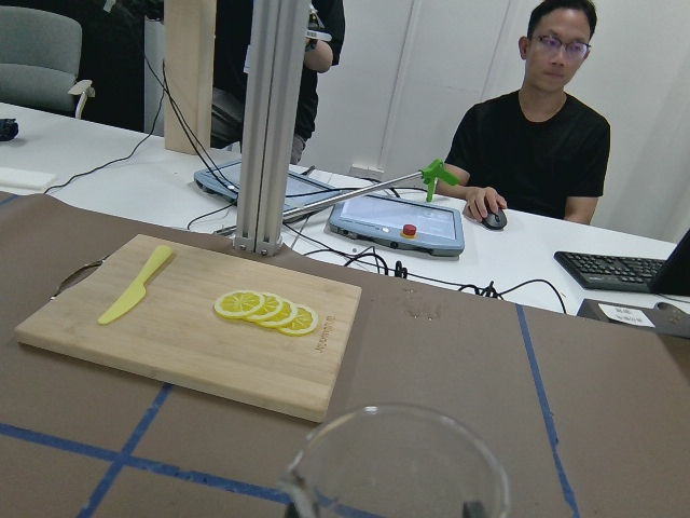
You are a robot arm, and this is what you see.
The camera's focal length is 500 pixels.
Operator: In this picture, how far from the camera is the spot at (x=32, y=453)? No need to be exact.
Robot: 41 centimeters
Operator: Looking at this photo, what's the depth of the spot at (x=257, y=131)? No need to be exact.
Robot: 65 centimeters
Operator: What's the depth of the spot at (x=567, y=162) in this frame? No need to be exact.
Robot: 147 centimeters
